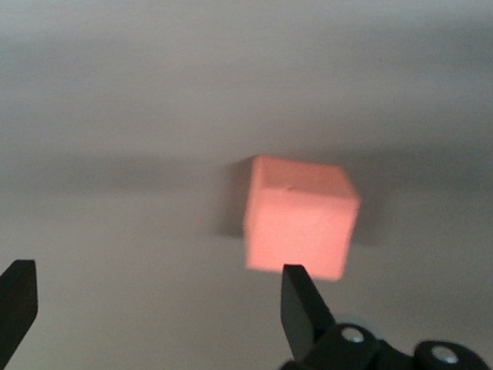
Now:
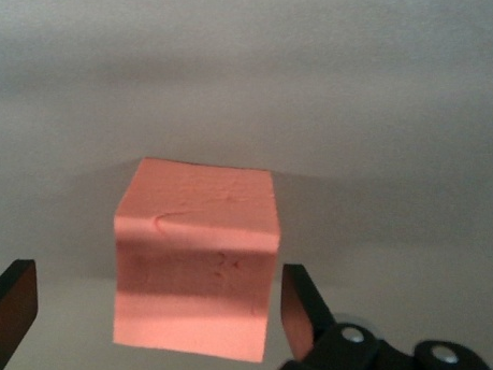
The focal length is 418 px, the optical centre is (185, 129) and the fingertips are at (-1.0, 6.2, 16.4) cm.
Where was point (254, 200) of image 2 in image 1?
[336, 183]
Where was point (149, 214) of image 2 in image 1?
[284, 189]
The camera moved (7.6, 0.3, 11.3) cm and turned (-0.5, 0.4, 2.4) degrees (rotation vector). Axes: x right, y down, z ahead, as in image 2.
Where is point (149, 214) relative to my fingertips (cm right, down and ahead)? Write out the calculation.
Same point in image 1: (284, 189)
Lens distortion: small
Without the rotation = (284, 189) rotated by (0.5, -0.4, -2.4) degrees = (283, 181)
Parallax in x = 283 − 149 = 134 px
Pixels from centre = 283 − 185 = 98 px
Depth = (focal length × move right − pixels from centre × move ahead) / parallax = (418 × 7.6 − 98 × 11.3) / 134 = (3176.8 − 1107.4) / 134 = 2069.4 / 134 = 15.4 cm
Right of the camera = (x − centre x) × depth / focal length = (149 − 185) × 15.4 / 418 = -1.3 cm
Down from the camera = (y − centre y) × depth / focal length = (214 − 129) × 15.4 / 418 = 3.1 cm
Offset = (right, down, depth) − fingertips = (-1.3, 3.1, 15.4) − (-1.0, 6.2, 16.4) = (-0.3, -3.1, -1.0) cm
Between the fingers? no
